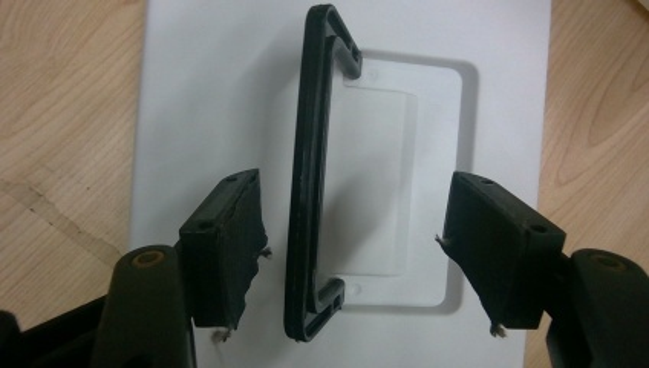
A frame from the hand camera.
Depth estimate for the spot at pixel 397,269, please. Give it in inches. 6.3 in
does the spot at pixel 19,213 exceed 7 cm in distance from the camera yes
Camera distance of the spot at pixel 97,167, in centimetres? 15.8 cm
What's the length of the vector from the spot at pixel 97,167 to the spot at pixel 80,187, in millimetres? 12 mm
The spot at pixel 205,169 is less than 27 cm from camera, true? yes
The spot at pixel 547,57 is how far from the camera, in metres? 0.163 m
